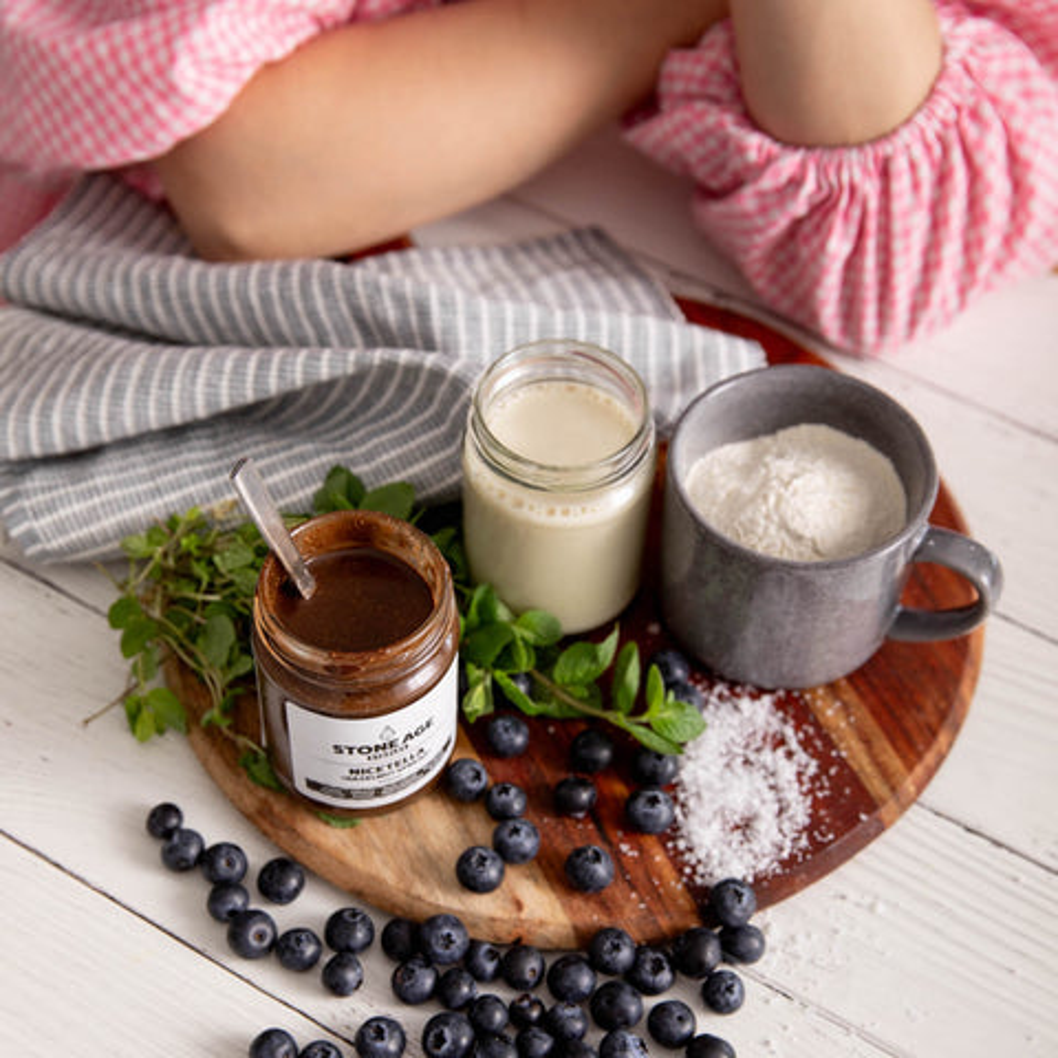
Q1. Give the depth of the grey ceramic mug relative to the camera.
A. 36.1 centimetres
B. 72.7 centimetres
A1. B

Q2. How far into the scene is pixel (558, 810), counting from the camera?
A. 74.5 centimetres
B. 388.1 centimetres
C. 223.8 centimetres
D. 129.1 centimetres
A2. A

Q3. Is the camera more than 100 centimetres away from the green herb sprig at (567, 675)?
A. Yes
B. No
A3. B

Q4. what is distance of the mason jar of milk at (558, 481) to the camera
A. 37.3 centimetres
B. 143.4 centimetres
C. 73.1 centimetres
A4. C

Q5. From where this photo was taken, how far away is the glass jar of chocolate spread at (358, 664)?
A. 119.4 centimetres
B. 210.8 centimetres
C. 67.6 centimetres
A5. C

Q6. Estimate how far from the lens pixel (596, 527) is.
A. 136.9 centimetres
B. 250.5 centimetres
C. 458.5 centimetres
D. 74.8 centimetres
A6. D

